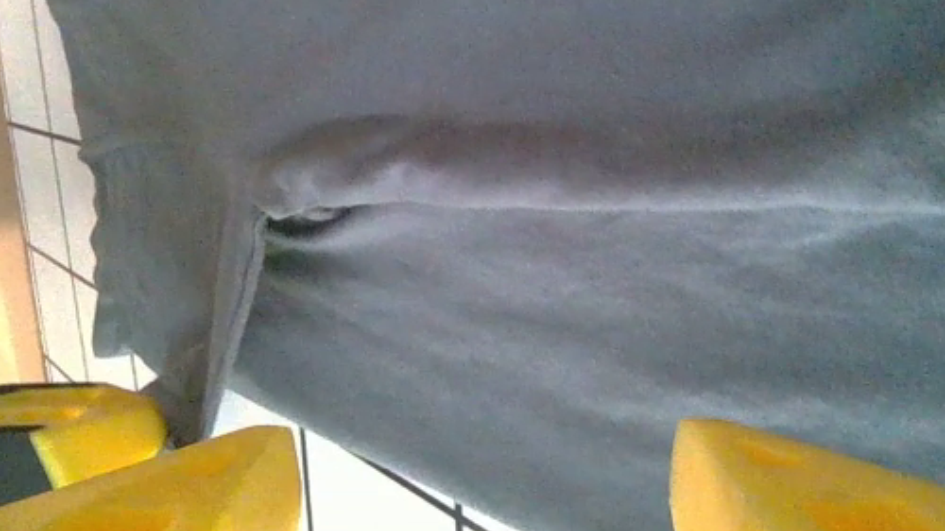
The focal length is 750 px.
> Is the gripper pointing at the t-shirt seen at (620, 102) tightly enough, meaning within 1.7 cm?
No.
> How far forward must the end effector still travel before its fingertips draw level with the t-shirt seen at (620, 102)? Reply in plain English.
Something like 10.5 cm.
